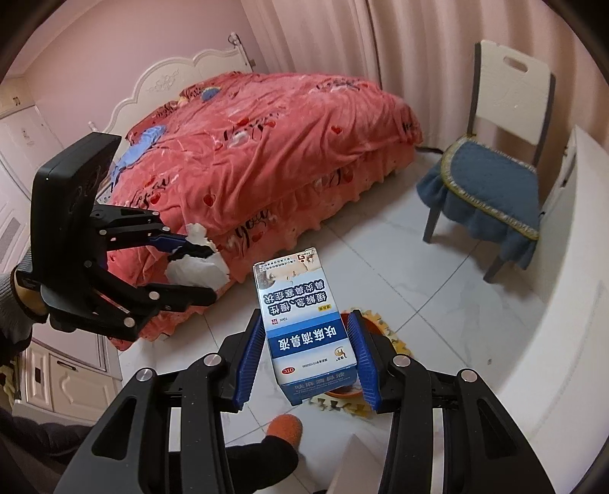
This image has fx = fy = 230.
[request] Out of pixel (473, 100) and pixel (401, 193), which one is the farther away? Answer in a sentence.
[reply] Pixel (401, 193) is the more distant one.
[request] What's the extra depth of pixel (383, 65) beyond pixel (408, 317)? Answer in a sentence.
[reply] It's 130 millimeters deeper.
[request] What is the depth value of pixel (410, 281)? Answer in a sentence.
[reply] Its depth is about 920 millimeters.
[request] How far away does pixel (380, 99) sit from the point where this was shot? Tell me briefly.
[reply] Looks like 836 millimeters.
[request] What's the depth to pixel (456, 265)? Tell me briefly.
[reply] Roughly 892 millimeters.
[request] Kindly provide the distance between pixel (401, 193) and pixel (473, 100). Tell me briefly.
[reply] approx 667 millimeters
